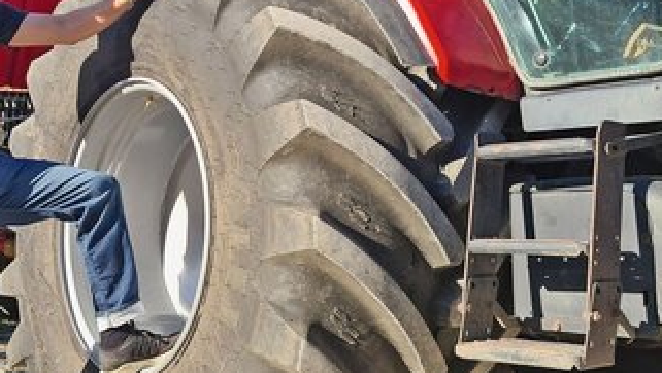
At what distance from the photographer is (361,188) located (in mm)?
2193

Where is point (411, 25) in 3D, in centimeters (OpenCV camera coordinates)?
(17, -34, 230)

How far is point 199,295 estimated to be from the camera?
8.28 ft

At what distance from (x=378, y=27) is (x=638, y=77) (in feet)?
1.74

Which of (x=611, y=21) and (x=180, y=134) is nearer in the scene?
(x=611, y=21)

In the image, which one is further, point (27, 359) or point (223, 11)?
point (27, 359)

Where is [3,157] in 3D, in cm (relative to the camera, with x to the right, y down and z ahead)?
(-92, -8, 299)

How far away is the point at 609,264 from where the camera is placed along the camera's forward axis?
6.73 feet

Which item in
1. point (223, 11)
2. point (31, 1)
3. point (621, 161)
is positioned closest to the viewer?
point (621, 161)

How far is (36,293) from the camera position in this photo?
3.20 m

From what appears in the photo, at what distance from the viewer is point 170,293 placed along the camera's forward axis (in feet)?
10.6

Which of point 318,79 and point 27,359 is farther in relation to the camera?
point 27,359

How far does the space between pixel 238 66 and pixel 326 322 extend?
625mm

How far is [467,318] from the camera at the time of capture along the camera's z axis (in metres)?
2.13

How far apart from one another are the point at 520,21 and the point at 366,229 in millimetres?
603

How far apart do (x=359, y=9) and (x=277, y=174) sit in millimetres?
413

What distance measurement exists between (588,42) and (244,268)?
870 mm

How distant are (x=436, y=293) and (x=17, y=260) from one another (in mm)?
1655

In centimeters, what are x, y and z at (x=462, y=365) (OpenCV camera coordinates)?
(26, 36, 226)

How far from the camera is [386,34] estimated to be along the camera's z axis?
89.2 inches

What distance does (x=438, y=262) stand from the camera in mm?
2160

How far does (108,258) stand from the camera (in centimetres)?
284

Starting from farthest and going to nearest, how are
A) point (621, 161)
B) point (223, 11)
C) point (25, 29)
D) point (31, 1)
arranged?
point (31, 1), point (25, 29), point (223, 11), point (621, 161)
